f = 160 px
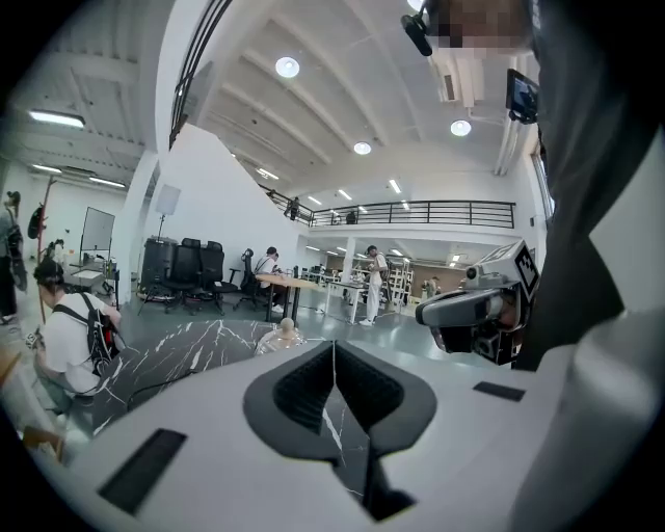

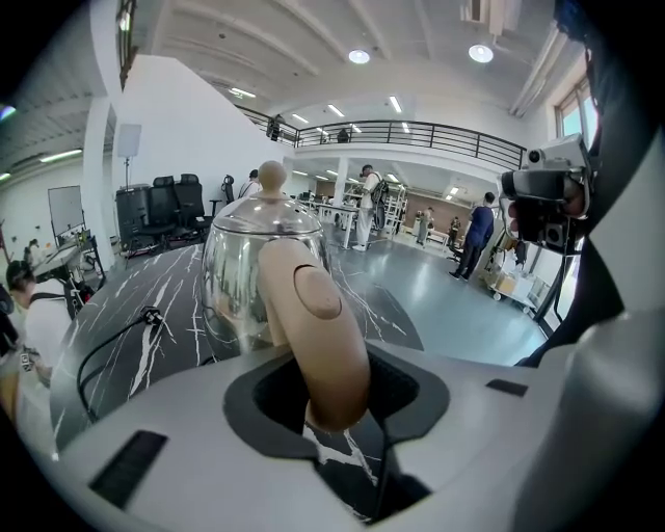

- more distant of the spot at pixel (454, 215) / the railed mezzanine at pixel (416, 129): The spot at pixel (454, 215).
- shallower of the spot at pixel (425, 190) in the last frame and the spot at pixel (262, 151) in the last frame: The spot at pixel (262, 151) in the last frame.
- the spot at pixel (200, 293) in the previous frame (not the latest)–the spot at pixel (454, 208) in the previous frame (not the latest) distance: 22 ft.
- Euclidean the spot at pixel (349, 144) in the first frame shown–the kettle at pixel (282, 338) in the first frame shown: 21 ft.
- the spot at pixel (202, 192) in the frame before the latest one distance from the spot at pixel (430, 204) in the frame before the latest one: 20 ft.
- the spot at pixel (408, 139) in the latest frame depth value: 12 ft.
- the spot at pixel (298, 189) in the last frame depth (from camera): 18 ft.
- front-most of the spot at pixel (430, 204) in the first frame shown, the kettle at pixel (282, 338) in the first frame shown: The kettle at pixel (282, 338) in the first frame shown.
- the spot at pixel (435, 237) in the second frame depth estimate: 17 ft.
